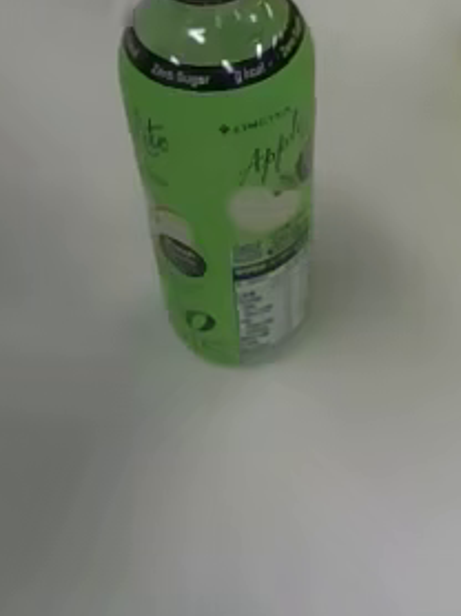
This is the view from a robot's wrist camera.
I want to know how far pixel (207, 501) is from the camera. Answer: 35.2 centimeters
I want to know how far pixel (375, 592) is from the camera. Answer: 33.2 centimeters
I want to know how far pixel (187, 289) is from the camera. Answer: 33.5 centimeters
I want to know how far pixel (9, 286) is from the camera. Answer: 40.9 centimeters
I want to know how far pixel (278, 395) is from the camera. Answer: 37.5 centimeters
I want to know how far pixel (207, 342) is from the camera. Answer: 36.6 centimeters
